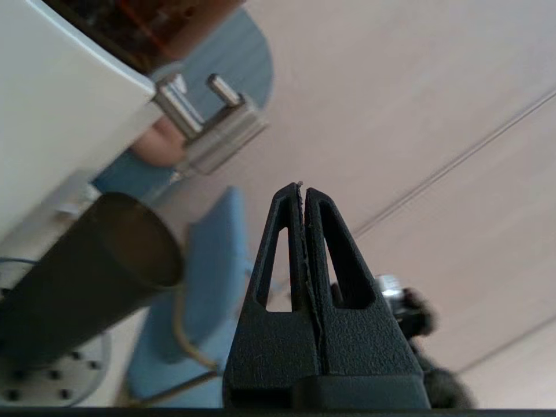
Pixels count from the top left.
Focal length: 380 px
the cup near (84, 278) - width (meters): 0.065
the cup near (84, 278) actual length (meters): 0.141
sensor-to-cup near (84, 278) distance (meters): 0.232
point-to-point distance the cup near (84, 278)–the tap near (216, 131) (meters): 0.122
